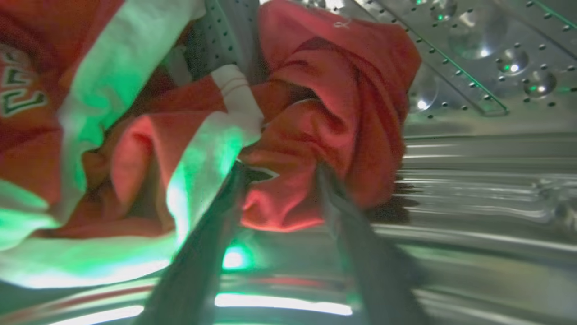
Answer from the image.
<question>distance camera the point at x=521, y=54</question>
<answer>192 mm</answer>
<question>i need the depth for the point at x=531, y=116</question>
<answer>190 mm</answer>
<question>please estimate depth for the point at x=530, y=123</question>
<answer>190 mm</answer>
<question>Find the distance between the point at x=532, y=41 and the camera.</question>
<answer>186 mm</answer>
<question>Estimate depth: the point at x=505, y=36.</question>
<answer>200 mm</answer>
